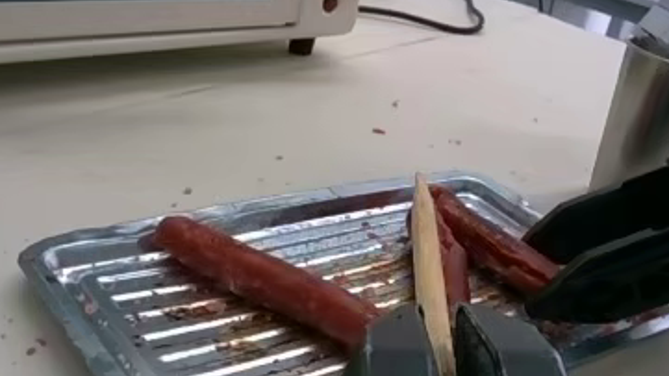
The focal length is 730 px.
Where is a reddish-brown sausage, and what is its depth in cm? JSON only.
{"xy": [267, 282], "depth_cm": 24.5}
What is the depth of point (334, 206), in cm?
31.3
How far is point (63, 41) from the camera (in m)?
0.394
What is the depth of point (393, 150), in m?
0.397
